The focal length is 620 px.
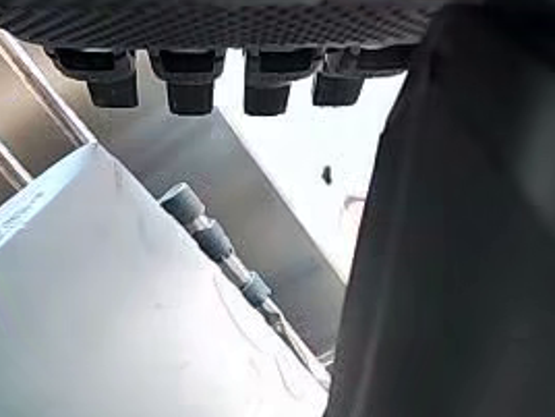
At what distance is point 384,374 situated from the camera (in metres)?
0.06

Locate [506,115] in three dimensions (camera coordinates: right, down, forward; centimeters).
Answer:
(1.7, -0.7, 4.9)

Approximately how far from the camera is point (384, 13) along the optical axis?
0.06 meters

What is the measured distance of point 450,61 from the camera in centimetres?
5.4

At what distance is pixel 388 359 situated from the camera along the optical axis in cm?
6.2

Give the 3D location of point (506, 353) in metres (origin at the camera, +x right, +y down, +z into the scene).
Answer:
(0.018, 0.011, 0.051)

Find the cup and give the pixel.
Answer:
(73, 359)

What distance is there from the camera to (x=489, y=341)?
52 millimetres

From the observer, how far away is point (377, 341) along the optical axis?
6.3cm

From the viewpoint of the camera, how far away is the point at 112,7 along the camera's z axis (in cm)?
6.2

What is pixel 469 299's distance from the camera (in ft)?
0.17
